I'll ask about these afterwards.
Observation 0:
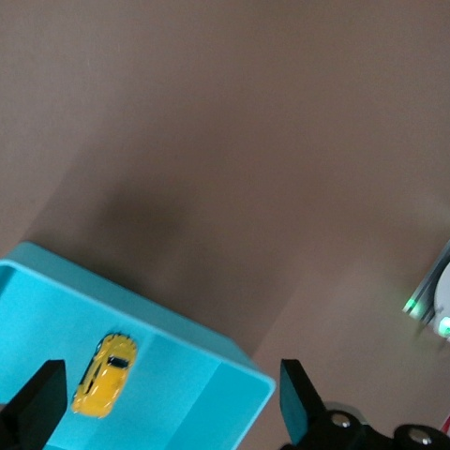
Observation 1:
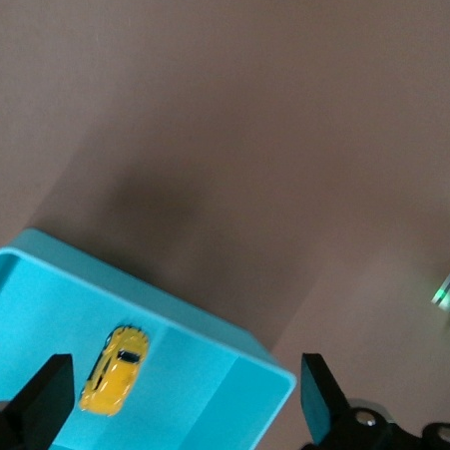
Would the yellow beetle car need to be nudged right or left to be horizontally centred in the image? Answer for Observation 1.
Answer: right
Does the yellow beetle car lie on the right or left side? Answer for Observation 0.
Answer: left
